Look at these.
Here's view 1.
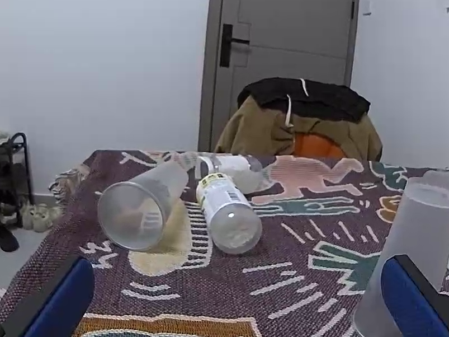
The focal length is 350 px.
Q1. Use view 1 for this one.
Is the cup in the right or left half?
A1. left

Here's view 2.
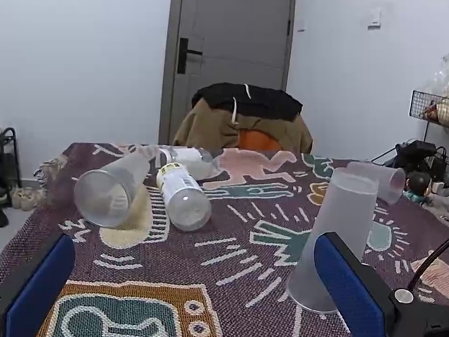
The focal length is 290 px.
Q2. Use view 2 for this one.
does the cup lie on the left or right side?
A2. right

